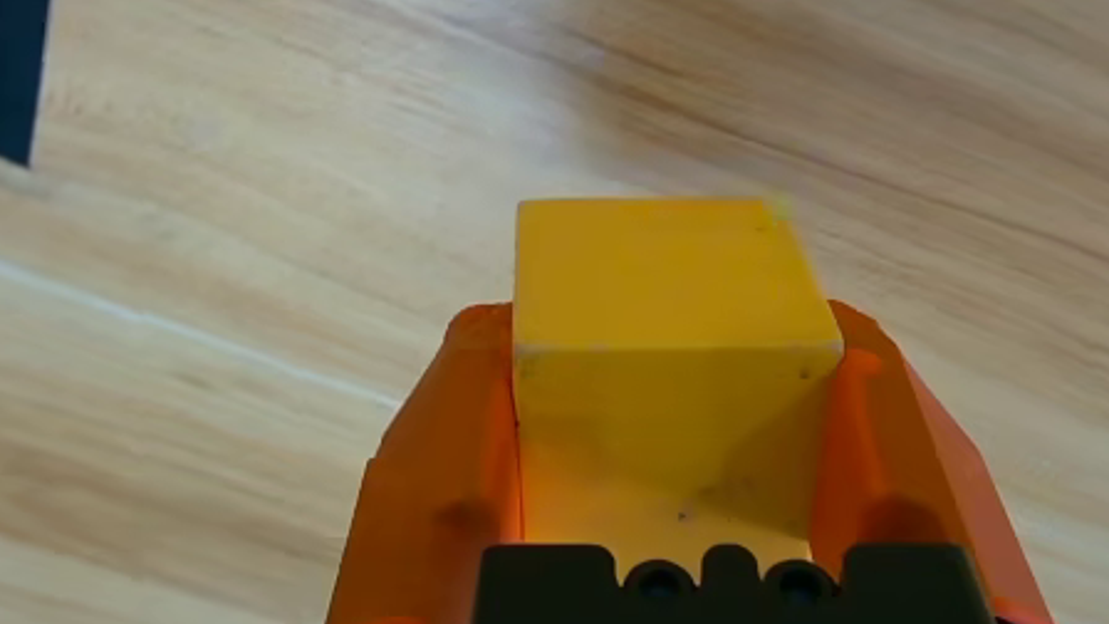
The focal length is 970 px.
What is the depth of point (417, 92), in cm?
20.2
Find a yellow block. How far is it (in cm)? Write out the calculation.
Position in the image: (677, 335)
Edge pixels: (516, 387), (826, 383)
Apparent span = sqrt((826 - 516)^2 + (387 - 383)^2) = 310 px
Real span ≈ 3.8 cm
Depth = focal length * real span / apparent span = 970 * 3.8 / 310 = 11.9 cm
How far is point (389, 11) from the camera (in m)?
0.194
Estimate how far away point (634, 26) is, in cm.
19.4
